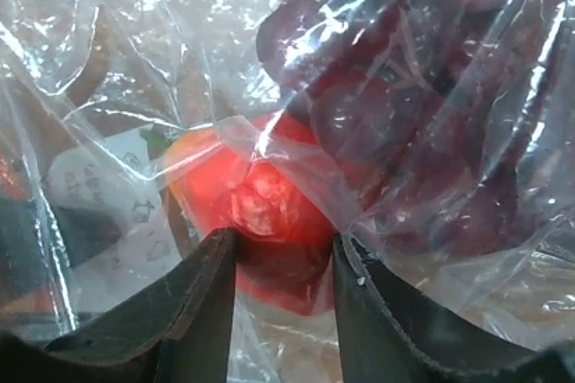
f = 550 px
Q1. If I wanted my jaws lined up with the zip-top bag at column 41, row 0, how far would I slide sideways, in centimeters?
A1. left by 9.2 cm

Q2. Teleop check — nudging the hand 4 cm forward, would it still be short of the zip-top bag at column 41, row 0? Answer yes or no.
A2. yes

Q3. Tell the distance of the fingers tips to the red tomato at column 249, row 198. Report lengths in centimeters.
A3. 1.7 cm

